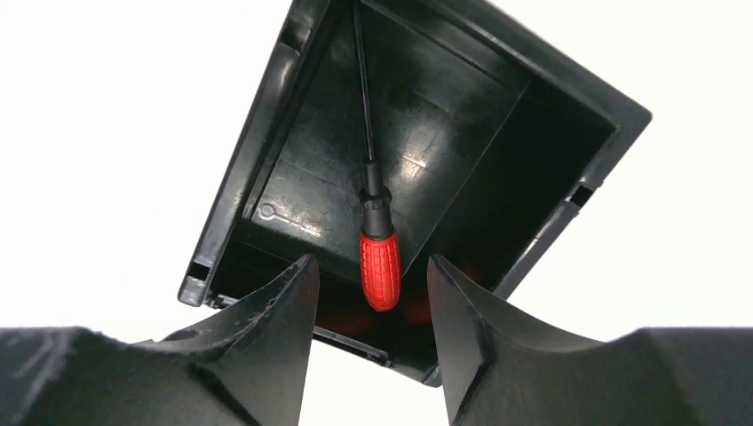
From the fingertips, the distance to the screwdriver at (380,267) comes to 0.058 m.
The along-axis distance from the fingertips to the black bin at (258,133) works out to 0.015 m.
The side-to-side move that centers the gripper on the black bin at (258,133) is 0.036 m to the left.
